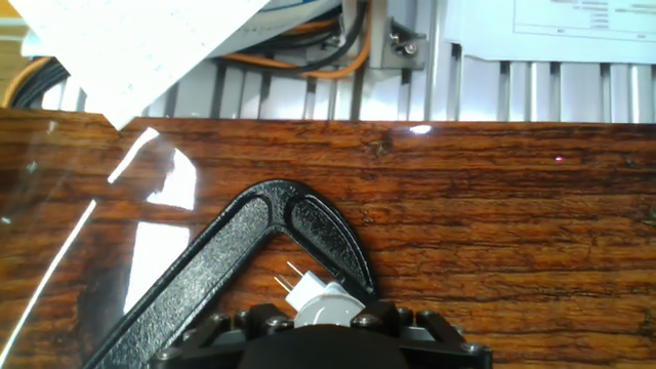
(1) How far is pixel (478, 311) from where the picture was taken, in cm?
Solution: The depth is 35.0 cm.
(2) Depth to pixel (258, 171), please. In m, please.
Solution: Maybe 0.382 m.
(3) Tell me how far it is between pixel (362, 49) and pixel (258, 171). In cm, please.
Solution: They're about 12.8 cm apart.
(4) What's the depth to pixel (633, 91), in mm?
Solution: Maybe 374 mm.
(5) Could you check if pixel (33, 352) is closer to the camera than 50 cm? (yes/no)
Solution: Yes.
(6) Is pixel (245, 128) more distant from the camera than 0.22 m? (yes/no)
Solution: Yes.
